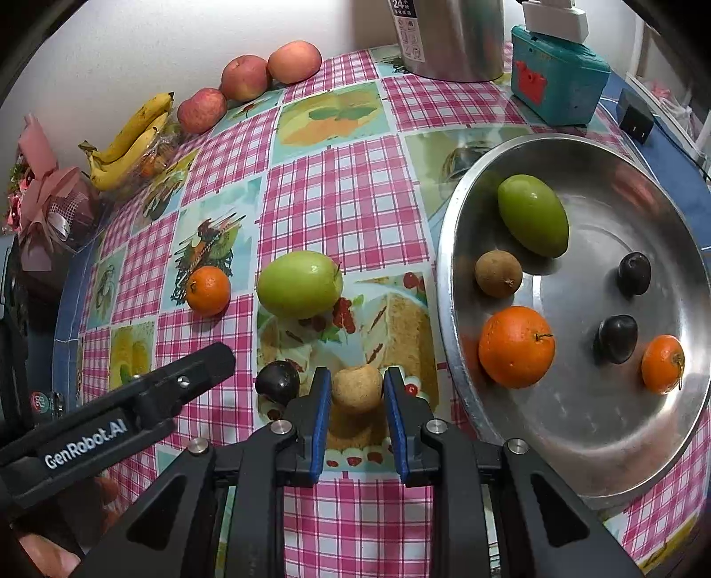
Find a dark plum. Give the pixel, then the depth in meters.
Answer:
(277,383), 0.145 meters

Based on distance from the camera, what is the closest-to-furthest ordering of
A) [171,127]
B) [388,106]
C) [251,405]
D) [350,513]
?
1. [350,513]
2. [251,405]
3. [388,106]
4. [171,127]

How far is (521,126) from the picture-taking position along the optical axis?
0.169 meters

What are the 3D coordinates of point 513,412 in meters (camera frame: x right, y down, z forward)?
(0.082, 0.055, 0.116)

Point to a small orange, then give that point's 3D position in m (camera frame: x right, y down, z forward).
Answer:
(208, 291), at (-0.102, -0.010, 0.171)

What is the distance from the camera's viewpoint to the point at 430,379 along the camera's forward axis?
0.463 feet

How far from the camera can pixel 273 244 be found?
196mm

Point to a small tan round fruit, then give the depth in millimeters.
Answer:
[357,387], 120 millimeters

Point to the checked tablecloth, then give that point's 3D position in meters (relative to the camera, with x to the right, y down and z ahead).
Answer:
(347, 213), at (-0.005, -0.065, 0.185)

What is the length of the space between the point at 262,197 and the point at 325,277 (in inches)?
5.04

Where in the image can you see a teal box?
(556, 79)

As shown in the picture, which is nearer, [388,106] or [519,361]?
[519,361]

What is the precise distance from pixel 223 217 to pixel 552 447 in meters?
0.306

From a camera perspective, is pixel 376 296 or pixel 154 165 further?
pixel 154 165

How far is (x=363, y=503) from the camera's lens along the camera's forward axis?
128 mm

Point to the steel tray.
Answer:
(622,454)

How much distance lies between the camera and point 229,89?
272 millimetres

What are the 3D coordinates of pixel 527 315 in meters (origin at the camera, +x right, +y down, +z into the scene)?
(0.080, 0.005, 0.107)

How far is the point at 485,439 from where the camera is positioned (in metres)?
0.097

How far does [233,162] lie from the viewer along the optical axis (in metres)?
0.246

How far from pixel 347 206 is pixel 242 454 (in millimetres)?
169

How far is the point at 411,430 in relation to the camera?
79mm
